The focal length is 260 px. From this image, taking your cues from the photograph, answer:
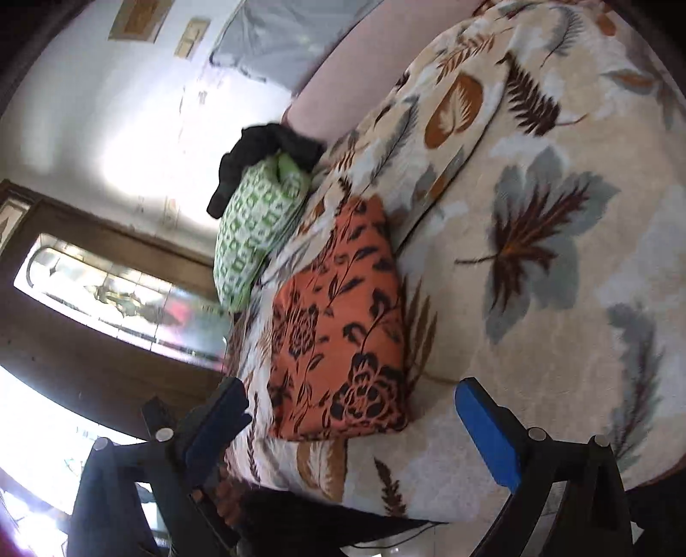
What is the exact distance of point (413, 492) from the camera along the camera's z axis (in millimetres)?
176

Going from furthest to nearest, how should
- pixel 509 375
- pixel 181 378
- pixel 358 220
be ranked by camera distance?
pixel 181 378 → pixel 358 220 → pixel 509 375

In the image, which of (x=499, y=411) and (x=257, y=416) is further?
(x=257, y=416)

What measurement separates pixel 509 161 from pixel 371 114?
457mm

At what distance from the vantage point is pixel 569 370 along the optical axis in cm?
11.3

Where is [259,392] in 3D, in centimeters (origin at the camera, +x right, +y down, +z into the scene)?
(-18.7, 19.1, 51.3)

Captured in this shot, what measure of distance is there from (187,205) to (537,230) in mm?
1418

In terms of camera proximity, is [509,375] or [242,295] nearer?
[509,375]

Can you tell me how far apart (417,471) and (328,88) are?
75.7 centimetres

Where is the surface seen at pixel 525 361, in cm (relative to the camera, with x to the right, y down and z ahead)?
(11.6, 3.9, 14.0)

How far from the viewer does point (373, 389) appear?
192mm

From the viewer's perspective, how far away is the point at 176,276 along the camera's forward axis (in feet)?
3.794

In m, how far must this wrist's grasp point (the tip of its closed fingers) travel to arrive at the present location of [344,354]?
0.109

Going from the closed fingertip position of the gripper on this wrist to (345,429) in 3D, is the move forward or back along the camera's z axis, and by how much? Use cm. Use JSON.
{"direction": "forward", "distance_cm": 7.7}

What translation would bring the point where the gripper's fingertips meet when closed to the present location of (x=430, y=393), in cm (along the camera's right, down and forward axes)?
(6.6, 3.7, 6.8)

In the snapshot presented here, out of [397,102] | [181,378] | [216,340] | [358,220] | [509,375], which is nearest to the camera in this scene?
[509,375]

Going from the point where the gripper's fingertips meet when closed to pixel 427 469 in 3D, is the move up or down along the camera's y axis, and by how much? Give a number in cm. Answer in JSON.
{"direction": "down", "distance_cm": 9.8}

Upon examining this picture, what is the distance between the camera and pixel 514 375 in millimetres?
144

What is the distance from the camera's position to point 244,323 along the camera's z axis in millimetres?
843

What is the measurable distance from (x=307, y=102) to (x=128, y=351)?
118.5 cm

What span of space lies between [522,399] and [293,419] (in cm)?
24.7

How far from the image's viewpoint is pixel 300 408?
11.27 inches

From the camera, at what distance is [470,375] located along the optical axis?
17.2cm

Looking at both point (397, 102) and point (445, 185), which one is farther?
point (397, 102)

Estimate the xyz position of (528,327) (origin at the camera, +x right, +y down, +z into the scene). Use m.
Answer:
(0.121, 0.017, 0.147)

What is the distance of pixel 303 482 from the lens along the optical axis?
0.317m

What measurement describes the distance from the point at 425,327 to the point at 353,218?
166 millimetres
